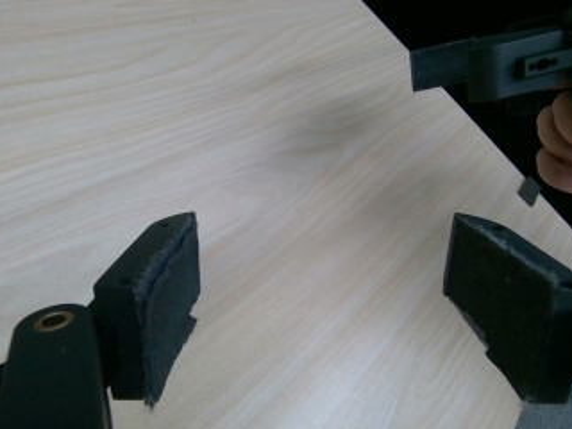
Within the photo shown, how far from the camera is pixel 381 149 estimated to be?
35.1cm

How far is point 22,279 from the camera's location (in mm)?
184

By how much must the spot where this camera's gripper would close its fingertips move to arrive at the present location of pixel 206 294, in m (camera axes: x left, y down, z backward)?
(0.055, 0.037, -0.105)

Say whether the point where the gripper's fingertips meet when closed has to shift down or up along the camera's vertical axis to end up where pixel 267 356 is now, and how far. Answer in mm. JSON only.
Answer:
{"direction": "down", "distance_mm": 72}

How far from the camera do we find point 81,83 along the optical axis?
249 millimetres

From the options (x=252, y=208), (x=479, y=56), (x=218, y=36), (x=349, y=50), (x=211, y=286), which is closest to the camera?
(x=479, y=56)

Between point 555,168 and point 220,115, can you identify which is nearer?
point 555,168

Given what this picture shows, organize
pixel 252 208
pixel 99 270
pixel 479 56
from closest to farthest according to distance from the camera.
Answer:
pixel 479 56
pixel 99 270
pixel 252 208

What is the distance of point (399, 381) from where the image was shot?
0.243 metres

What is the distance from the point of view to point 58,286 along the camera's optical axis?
0.619 feet

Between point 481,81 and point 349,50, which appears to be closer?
point 481,81

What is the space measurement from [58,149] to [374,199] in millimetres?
224

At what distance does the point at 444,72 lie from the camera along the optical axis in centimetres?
22.2

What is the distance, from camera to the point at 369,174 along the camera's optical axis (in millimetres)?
327

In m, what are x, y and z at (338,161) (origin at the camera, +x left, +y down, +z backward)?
(-0.043, -0.043, -0.317)

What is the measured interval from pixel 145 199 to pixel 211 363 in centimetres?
10.1

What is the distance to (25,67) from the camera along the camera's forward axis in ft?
0.781

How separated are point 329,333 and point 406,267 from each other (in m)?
0.091

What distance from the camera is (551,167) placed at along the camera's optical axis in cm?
24.0

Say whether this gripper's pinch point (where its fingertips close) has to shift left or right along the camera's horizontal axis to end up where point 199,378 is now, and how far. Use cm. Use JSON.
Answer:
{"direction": "left", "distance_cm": 5.5}

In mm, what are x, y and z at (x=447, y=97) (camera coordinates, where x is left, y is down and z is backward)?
(-190, -138, -453)

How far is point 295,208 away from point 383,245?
0.075 m

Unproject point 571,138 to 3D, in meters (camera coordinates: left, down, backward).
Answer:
(-0.167, -0.045, -0.224)

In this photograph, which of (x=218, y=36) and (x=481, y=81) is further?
(x=218, y=36)

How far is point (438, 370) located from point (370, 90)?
0.265 metres

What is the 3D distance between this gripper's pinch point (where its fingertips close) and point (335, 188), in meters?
0.193

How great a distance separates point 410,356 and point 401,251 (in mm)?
79
